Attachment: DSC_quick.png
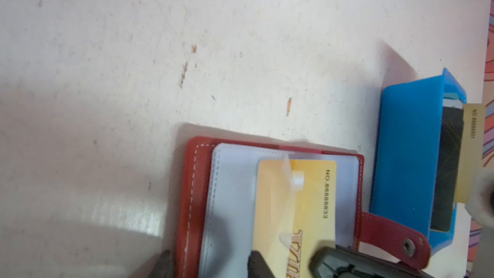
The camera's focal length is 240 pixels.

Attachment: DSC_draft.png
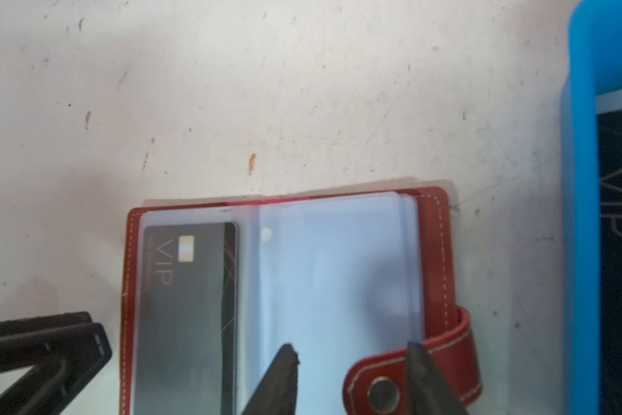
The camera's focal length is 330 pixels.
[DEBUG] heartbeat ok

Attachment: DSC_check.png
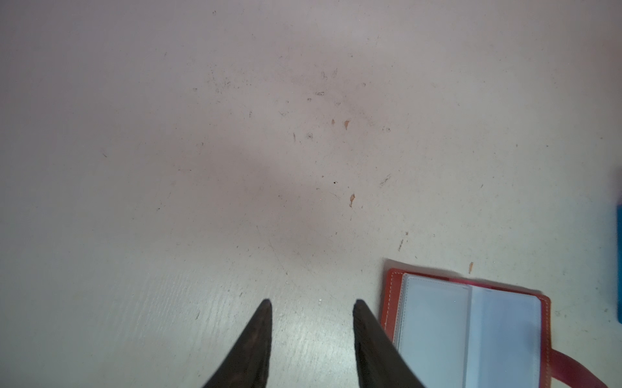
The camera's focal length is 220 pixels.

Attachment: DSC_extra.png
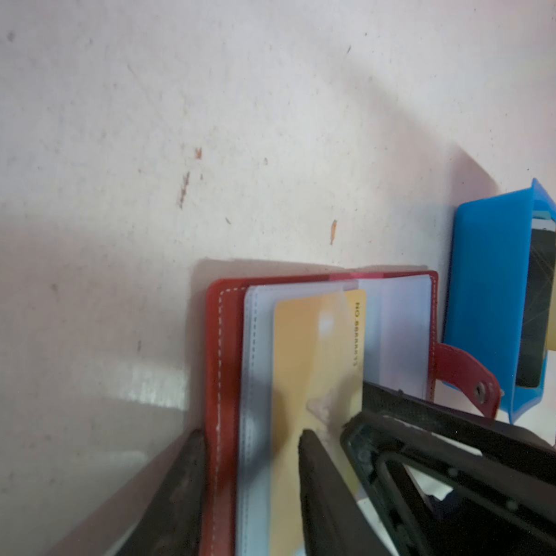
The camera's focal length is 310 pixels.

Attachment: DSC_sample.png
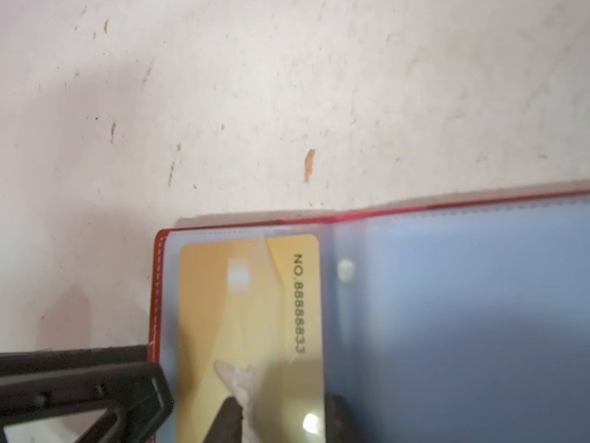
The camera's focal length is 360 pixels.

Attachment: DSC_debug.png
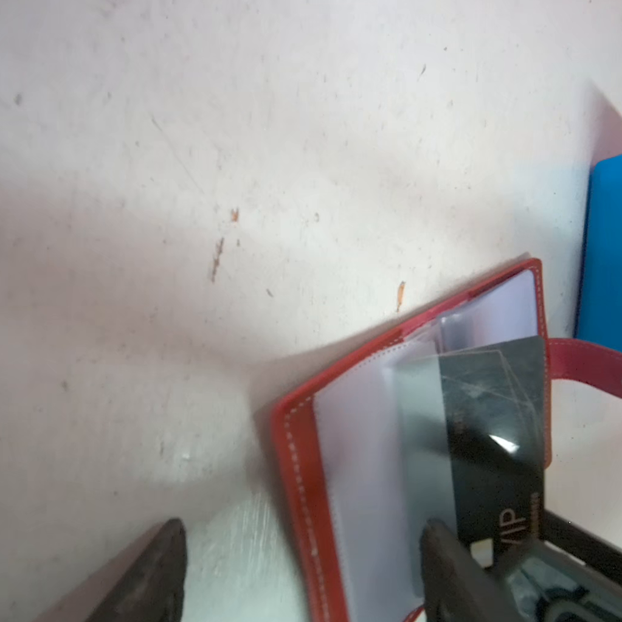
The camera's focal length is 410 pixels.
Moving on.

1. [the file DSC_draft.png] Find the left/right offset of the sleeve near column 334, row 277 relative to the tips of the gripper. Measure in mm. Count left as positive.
4
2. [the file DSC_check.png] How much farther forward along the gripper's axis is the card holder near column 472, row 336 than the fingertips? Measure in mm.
50
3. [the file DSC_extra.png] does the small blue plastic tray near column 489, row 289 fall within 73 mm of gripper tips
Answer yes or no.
no
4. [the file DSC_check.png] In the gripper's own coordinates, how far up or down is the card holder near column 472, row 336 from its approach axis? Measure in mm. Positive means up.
-97
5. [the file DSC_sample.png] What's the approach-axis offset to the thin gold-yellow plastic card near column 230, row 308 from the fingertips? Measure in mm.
25
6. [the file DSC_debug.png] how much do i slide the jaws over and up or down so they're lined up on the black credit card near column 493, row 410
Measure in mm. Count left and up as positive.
[-61, 5]
